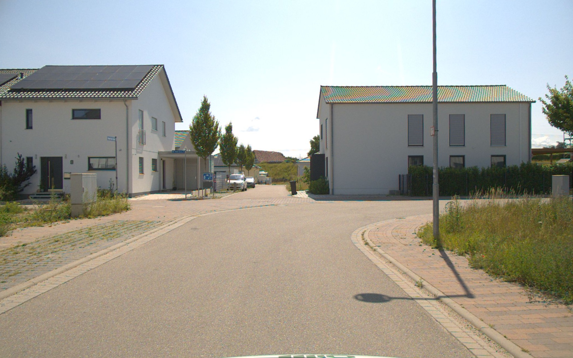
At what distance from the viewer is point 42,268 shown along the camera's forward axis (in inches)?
301

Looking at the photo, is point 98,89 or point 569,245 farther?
point 98,89

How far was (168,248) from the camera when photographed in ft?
32.9

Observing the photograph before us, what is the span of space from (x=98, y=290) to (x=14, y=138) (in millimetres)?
28759

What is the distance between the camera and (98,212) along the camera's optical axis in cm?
1702

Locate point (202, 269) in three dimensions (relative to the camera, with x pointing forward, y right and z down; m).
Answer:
(7.86, -1.45, 1.46)

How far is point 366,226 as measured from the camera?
50.7 feet

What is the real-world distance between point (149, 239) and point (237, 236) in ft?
7.13

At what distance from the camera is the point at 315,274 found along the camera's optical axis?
770 cm

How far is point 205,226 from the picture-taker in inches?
572

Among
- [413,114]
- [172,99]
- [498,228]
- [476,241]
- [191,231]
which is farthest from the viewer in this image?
[172,99]

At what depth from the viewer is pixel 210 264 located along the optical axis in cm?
836

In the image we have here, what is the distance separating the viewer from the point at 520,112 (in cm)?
3316

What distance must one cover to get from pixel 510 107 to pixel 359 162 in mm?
11011

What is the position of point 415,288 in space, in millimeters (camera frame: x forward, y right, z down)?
(6658, 1717, 1485)

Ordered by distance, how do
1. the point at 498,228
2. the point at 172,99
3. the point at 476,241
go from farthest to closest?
the point at 172,99, the point at 498,228, the point at 476,241

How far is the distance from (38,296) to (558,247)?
271 inches

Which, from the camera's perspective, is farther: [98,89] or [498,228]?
[98,89]

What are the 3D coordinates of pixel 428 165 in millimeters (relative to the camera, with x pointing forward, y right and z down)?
(33075, 9393, -700)

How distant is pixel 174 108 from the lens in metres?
40.7

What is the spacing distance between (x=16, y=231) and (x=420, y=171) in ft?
77.2

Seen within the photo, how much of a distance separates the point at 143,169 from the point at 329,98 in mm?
13736

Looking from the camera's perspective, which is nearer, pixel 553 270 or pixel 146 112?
pixel 553 270
